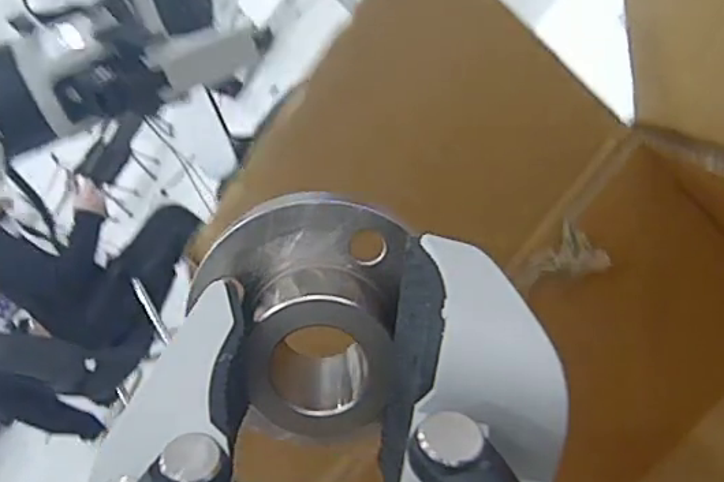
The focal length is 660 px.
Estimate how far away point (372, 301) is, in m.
0.12
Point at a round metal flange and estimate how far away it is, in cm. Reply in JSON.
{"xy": [313, 264], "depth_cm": 12.9}
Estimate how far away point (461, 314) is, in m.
0.10
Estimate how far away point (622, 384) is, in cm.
30.7
